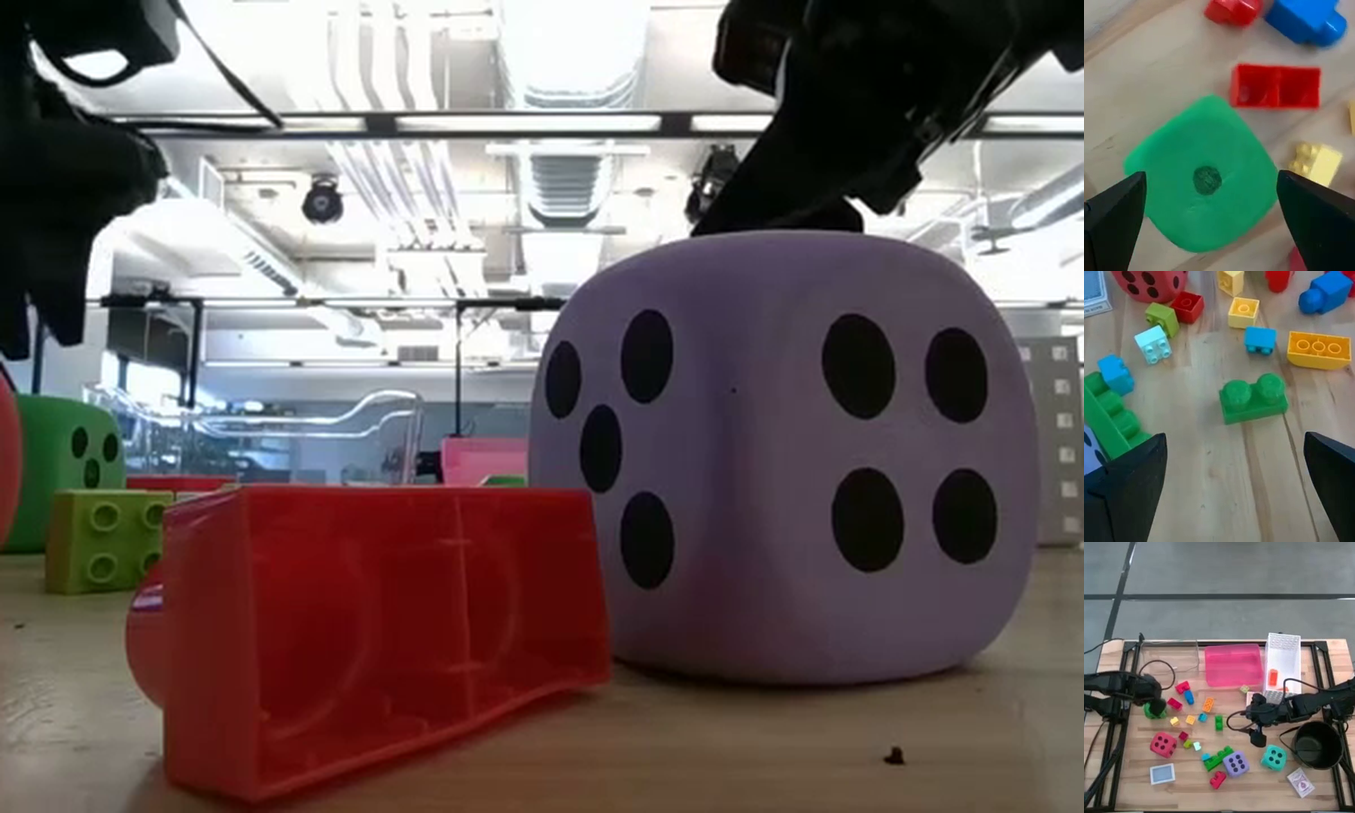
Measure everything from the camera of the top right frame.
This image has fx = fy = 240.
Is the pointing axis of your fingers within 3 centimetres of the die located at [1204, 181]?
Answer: yes
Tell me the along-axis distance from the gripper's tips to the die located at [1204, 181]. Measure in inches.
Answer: 1.0 inches more.
